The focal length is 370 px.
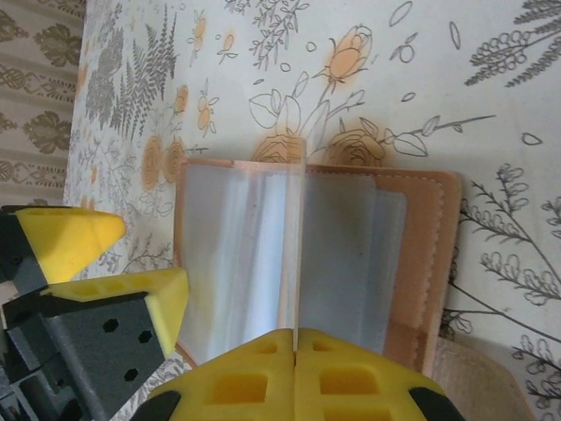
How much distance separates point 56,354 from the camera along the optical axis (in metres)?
0.14

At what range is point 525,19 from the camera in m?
0.08

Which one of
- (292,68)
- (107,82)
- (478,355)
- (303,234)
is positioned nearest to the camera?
(478,355)

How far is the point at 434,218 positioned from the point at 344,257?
31 mm

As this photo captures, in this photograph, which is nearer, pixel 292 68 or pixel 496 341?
pixel 496 341

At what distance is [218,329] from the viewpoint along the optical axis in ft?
0.56

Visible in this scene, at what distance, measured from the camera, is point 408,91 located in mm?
106

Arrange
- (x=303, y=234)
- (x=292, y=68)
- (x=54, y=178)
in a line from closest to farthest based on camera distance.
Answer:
1. (x=303, y=234)
2. (x=292, y=68)
3. (x=54, y=178)

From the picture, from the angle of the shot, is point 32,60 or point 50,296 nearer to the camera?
point 50,296

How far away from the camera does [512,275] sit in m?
0.08

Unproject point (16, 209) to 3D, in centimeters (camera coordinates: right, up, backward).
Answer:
(-16.6, 0.1, -23.3)

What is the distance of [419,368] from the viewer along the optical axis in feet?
0.30

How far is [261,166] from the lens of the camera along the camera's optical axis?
0.15m

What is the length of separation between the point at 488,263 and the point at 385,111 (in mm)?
53

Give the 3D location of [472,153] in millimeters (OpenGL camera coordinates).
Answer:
(48, 14, -90)

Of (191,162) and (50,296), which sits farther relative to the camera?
(191,162)

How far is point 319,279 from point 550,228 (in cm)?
6.5

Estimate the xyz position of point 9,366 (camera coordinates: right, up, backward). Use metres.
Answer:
(-0.102, -0.059, -0.141)

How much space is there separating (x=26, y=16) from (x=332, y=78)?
25.63 inches

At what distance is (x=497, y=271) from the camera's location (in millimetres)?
84

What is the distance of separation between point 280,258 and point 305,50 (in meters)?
0.08

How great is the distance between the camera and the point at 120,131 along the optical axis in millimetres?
338

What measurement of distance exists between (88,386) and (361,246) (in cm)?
12.2
